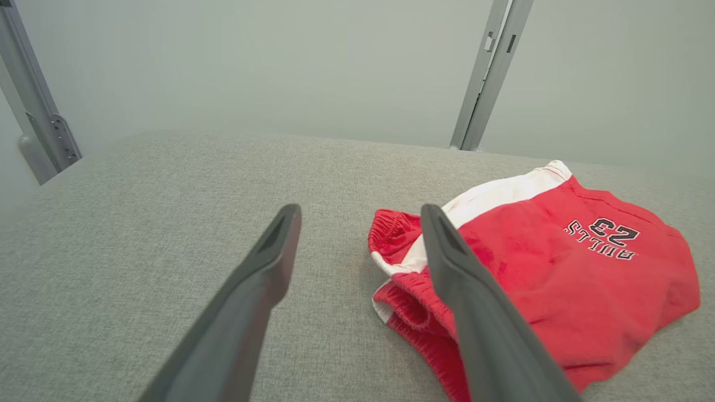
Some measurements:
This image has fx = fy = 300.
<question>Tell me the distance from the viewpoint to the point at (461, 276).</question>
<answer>0.079 metres</answer>
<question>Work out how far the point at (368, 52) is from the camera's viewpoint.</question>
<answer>0.621 metres</answer>
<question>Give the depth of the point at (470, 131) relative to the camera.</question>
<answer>0.735 metres</answer>
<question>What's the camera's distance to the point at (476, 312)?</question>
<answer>0.070 metres</answer>
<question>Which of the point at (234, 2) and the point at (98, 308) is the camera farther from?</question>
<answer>The point at (234, 2)</answer>
